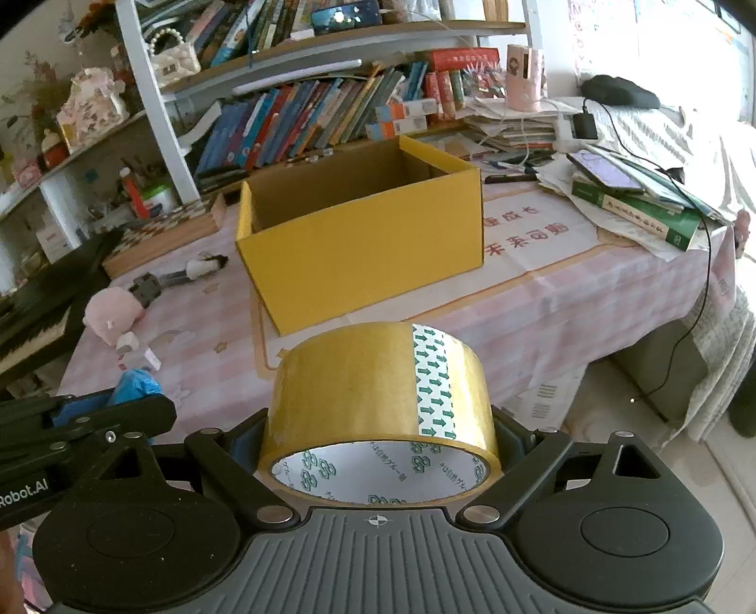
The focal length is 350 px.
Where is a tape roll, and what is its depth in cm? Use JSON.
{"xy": [379, 414], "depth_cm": 8.7}
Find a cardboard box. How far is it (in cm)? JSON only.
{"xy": [366, 225], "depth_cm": 30.4}
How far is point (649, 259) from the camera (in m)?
0.346
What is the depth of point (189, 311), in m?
0.429
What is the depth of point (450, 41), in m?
0.787
